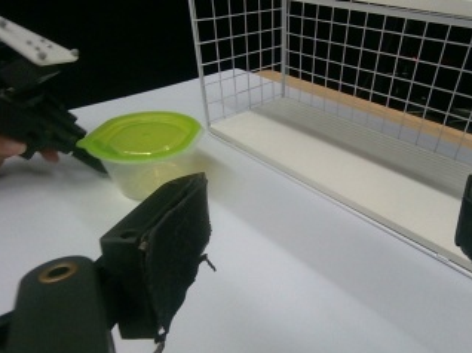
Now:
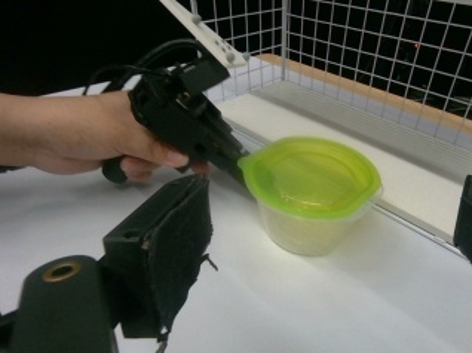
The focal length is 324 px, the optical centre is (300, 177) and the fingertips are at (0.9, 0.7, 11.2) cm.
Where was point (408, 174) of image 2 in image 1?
[409, 190]
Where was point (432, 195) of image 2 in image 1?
[433, 211]
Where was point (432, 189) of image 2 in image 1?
[433, 205]
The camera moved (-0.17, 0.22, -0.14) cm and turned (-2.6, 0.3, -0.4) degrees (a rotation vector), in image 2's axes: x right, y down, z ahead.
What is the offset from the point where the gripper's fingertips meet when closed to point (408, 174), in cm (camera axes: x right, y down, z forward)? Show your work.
Match in image 1: (409, 190)
Lens distortion: small
Without the rotation = (409, 190) rotated by (2.6, -0.3, 0.4) degrees = (407, 176)
Parallax in y = 176 - 174 = 2 px, too small to triangulate
Depth by eye ~ 34.4 cm
Right of the camera = (x - centre x) * depth / focal length = (408 - 300) * 34.4 / 324 = 11.5 cm
Down from the camera = (y - centre y) * depth / focal length = (174 - 177) * 34.4 / 324 = -0.3 cm
From the fingertips = (right, down, depth) - fingertips = (11.5, -0.3, 34.4) - (0.9, 0.7, 11.2) = (10.6, -1.0, 23.2) cm
Between the fingers? no
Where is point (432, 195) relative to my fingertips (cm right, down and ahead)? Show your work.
Match in image 1: (433, 211)
Lens distortion: small
Without the rotation = (433, 211) rotated by (2.6, -0.3, 0.4) degrees = (430, 197)
Parallax in x = 430 - 432 = -2 px, too small to triangulate
Depth by eye ~ 31.8 cm
Right of the camera = (x - centre x) * depth / focal length = (432 - 300) * 31.8 / 324 = 13.0 cm
Down from the camera = (y - centre y) * depth / focal length = (195 - 177) * 31.8 / 324 = 1.8 cm
From the fingertips = (right, down, depth) - fingertips = (13.0, 1.8, 31.8) - (0.9, 0.7, 11.2) = (12.1, 1.1, 20.6) cm
Between the fingers? no
